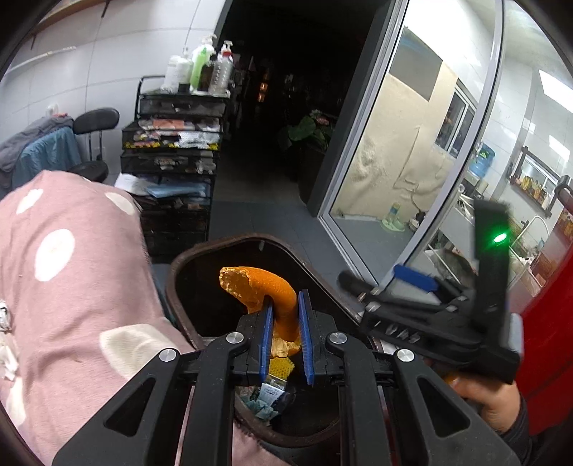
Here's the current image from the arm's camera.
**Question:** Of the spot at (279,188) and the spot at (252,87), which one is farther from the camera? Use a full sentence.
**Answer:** Between the spot at (279,188) and the spot at (252,87), the one that lies farther from the camera is the spot at (252,87).

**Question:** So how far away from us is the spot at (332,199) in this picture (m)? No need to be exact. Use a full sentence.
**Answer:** In camera coordinates, the spot at (332,199) has a depth of 1.7 meters.

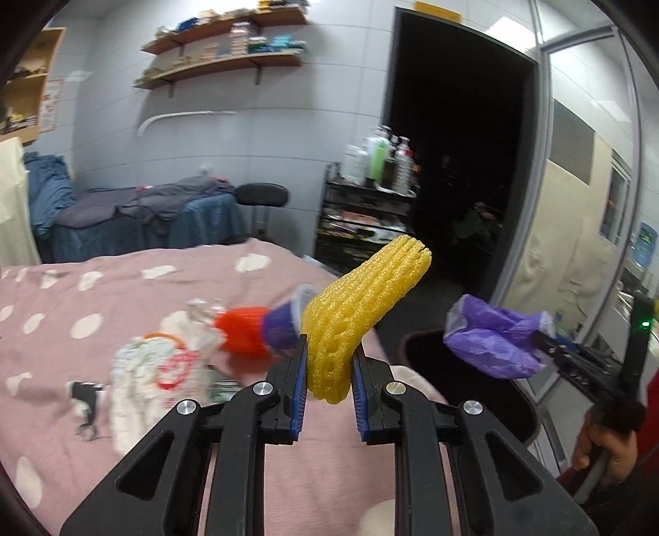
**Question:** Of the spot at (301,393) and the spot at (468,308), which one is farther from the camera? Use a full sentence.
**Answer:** Between the spot at (301,393) and the spot at (468,308), the one that lies farther from the camera is the spot at (468,308).

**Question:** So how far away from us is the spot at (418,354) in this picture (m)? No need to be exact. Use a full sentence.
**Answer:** In camera coordinates, the spot at (418,354) has a depth of 0.5 meters.

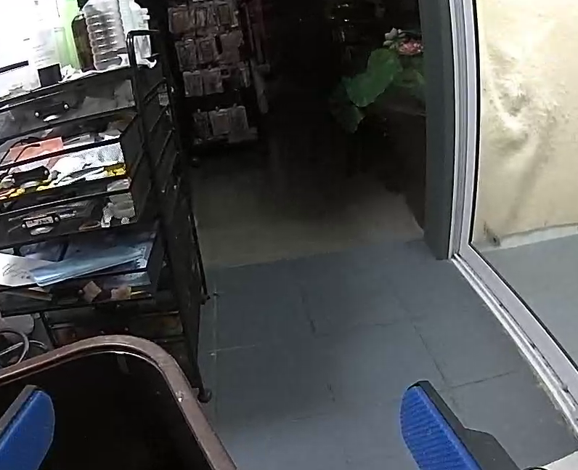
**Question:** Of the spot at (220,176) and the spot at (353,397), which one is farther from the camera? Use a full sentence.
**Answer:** Between the spot at (220,176) and the spot at (353,397), the one that lies farther from the camera is the spot at (220,176).

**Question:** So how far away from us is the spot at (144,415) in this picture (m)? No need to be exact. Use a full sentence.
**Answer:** In camera coordinates, the spot at (144,415) has a depth of 0.3 meters.

